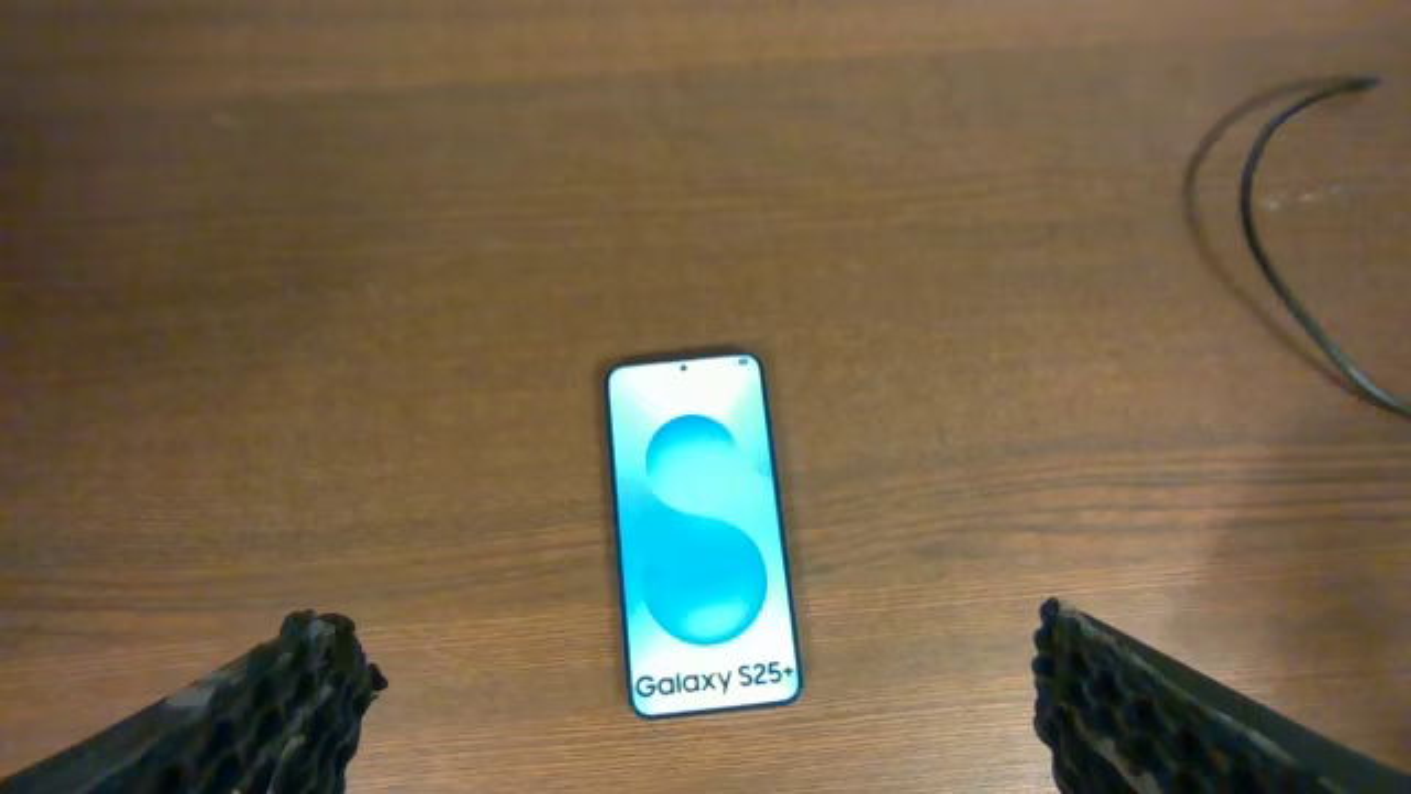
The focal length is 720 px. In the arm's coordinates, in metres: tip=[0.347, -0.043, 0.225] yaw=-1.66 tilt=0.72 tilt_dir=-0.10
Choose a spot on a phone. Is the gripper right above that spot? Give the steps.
Phone: at (702, 554)
Going straight down, the gripper lands at: (694, 610)
Offset right in the picture ≈ 0.004 m
Offset up in the picture ≈ 0.025 m
Picture right, in the arm's axes = (cos(yaw), sin(yaw)) = (cos(-1.66), sin(-1.66)) = (-0.089, -0.996)
Picture up, in the arm's axes = (-sin(yaw), cos(yaw)) = (0.996, -0.089)
Move = offset right · picture right + offset up · picture up = 0.004 · (-0.089, -0.996) + 0.025 · (0.996, -0.089) = (0.025, -0.006) m
Target = tip + move = (0.347, -0.043) + (0.025, -0.006) = (0.372, -0.049) m
Length of the move = √(0.025² + (-0.006)²) = 0.026 m
Lined up (within 0.02 m)? 0.026 ≥ 0.02, so no
